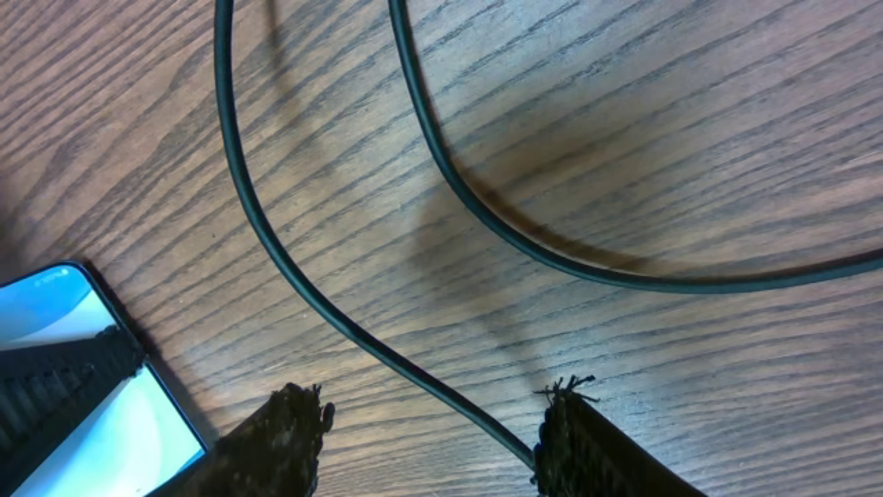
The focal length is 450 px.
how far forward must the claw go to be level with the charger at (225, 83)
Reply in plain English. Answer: The approach depth from the fingertips to the charger at (225, 83) is about 0.076 m.
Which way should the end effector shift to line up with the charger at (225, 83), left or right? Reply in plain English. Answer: The charger at (225, 83) is positioned to the gripper's left.
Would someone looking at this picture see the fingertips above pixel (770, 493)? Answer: Yes.
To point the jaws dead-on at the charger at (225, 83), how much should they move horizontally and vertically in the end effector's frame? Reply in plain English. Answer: In the end effector's frame, pointing the fingers straight at the charger at (225, 83) calls for a shift of 0.067 m to the left and 0.060 m up.
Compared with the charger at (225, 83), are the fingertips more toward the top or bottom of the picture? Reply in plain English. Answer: The fingertips are nearer the bottom of the picture than the charger at (225, 83).
